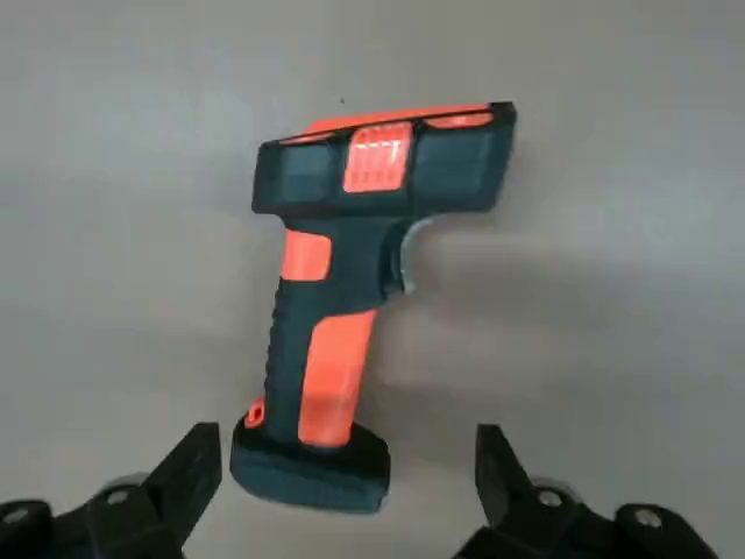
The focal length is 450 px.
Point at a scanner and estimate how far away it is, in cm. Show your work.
Position in the image: (338, 291)
Edge pixels: (325, 509), (391, 111)
Size in the image = √((391 - 325)² + (509 - 111)²) = 403 px
Physical size ≈ 16.6 cm
Distance from the camera = focal length × physical size / size in the image = 450 × 16.6 / 403 = 18.5 cm
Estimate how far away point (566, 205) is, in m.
0.221
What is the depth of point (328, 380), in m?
0.188
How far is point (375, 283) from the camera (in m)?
0.174
